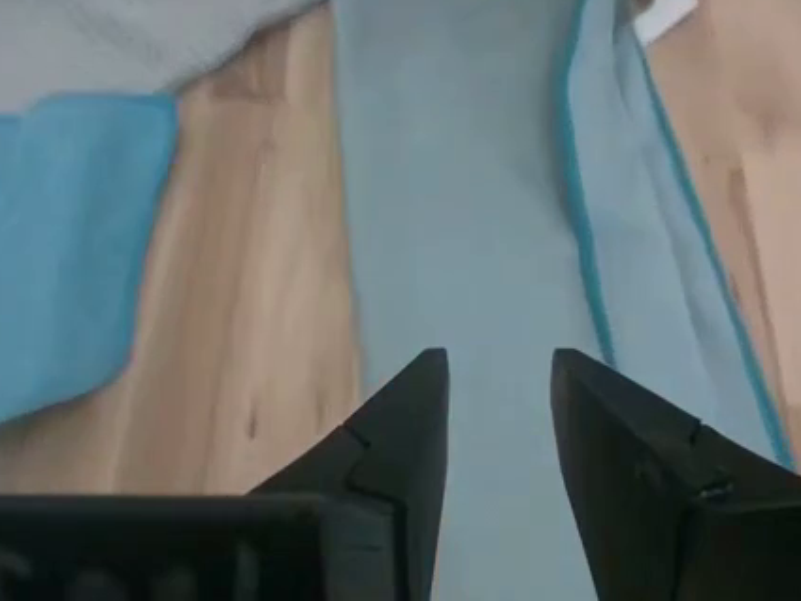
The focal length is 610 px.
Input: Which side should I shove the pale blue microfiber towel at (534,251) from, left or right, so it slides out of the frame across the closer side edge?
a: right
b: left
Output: b
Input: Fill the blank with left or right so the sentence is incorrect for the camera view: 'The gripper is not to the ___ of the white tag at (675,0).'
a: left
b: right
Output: a
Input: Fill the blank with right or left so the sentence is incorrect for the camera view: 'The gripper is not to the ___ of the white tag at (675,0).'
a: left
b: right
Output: a
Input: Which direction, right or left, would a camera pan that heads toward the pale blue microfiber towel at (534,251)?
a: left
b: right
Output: b
